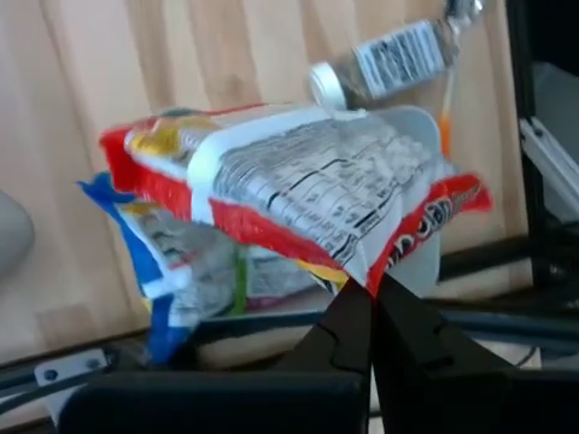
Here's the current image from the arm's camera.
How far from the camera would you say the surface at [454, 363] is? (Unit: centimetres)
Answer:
5.7
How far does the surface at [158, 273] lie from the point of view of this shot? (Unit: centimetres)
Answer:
21.8
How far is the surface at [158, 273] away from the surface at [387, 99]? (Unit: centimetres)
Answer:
23.6
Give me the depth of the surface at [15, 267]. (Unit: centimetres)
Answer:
32.3
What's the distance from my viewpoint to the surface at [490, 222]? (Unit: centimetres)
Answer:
35.9
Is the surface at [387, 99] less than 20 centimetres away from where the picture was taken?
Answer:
No
